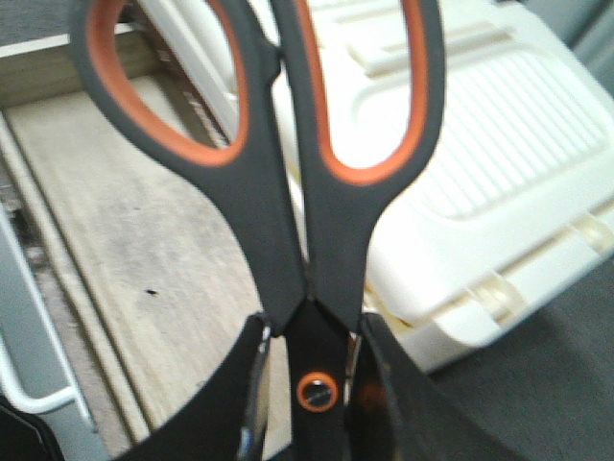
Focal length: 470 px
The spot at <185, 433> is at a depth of 2.7 inches.
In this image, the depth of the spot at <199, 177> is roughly 3.9 inches.
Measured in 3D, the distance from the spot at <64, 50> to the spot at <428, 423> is 14.7 inches.
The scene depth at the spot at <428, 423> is 2.8 inches.
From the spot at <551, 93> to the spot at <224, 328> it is 11.1 inches.
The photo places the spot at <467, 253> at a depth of 9.7 inches.
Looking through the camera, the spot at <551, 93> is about 13.2 inches away.
